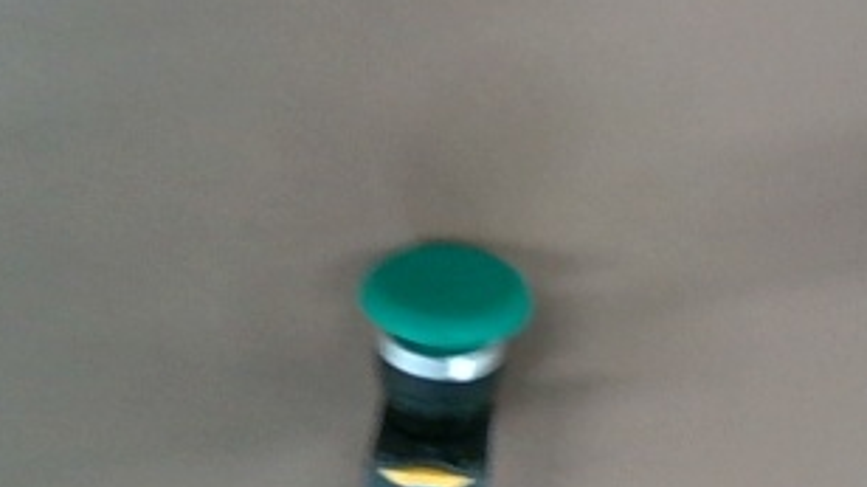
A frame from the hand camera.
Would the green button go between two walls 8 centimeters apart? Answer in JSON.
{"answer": true}
